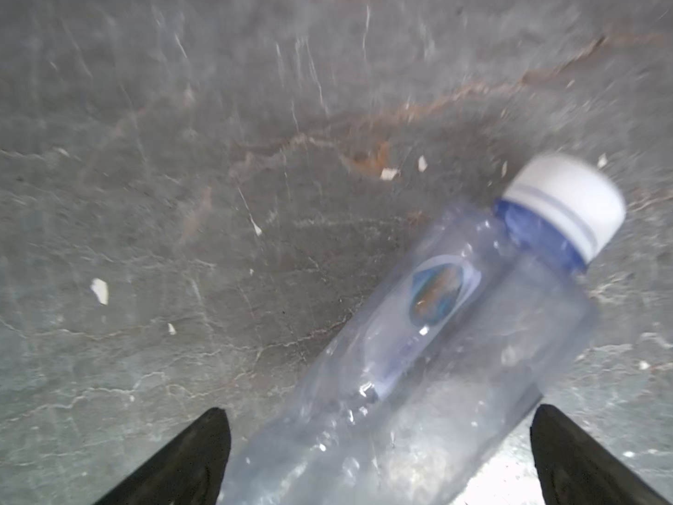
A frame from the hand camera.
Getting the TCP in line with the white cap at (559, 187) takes 0.053 metres right and 0.063 metres up.
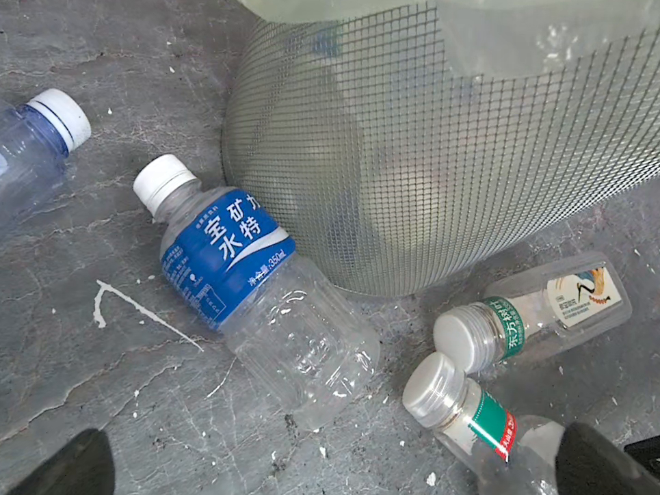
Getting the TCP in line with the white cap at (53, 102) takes 0.152 metres left and 0.019 metres up.
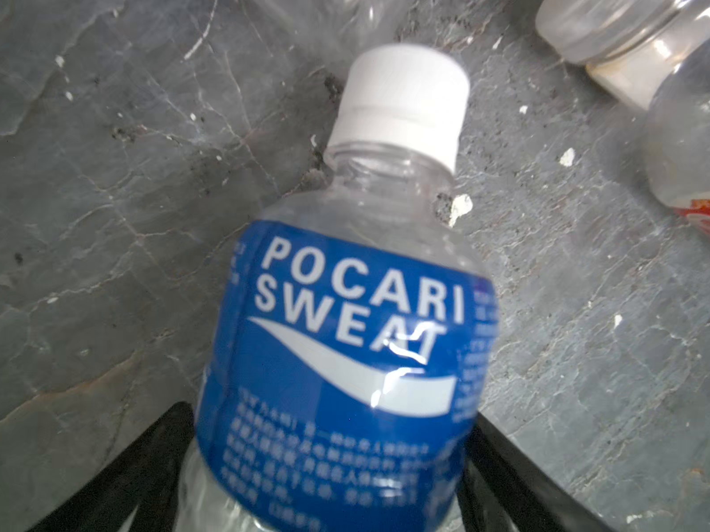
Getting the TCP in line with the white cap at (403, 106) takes 0.020 metres right and 0.085 metres up.
